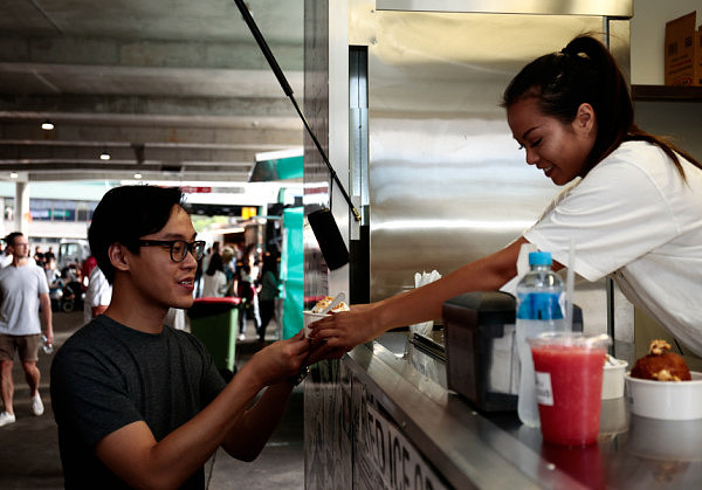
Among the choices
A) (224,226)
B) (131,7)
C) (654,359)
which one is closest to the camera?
(654,359)

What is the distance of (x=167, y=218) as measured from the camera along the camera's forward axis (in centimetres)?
186

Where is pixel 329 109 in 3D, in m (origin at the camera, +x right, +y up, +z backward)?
(-0.10, 0.61, -3.14)

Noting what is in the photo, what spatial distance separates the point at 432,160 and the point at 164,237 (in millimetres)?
1955

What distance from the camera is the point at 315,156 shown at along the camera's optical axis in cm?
333

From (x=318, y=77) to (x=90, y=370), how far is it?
2.01 metres

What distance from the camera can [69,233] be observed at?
136ft

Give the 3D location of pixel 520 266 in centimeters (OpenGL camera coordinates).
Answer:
(32, -4, -132)

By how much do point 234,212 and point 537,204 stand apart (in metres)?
9.95

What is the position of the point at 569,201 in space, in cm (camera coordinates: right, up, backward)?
(48, 9, -154)

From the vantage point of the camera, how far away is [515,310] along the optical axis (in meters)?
1.20

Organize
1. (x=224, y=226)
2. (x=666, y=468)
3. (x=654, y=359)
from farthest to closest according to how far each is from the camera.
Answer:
(x=224, y=226)
(x=654, y=359)
(x=666, y=468)

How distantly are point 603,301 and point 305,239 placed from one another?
1602mm

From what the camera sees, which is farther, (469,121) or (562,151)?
(469,121)

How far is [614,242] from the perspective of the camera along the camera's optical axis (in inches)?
59.9

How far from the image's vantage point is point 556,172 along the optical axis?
73.5 inches

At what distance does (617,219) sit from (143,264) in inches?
45.3

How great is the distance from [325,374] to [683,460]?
198 cm

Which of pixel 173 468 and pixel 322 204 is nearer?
pixel 173 468

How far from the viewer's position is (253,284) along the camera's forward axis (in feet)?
48.5

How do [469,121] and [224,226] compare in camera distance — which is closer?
[469,121]

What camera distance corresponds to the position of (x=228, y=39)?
9.96m

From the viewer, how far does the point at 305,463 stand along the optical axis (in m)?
3.66
